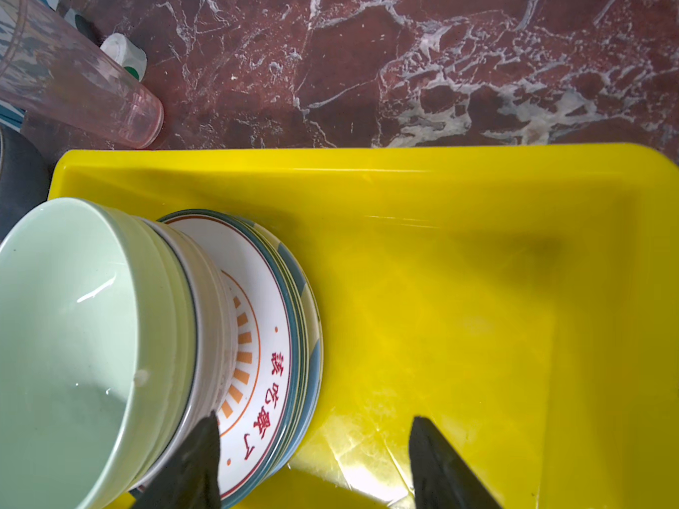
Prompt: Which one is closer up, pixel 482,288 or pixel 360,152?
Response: pixel 360,152

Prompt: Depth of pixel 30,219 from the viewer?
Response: approx. 175 mm

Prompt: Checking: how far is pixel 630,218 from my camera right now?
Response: approx. 128 mm

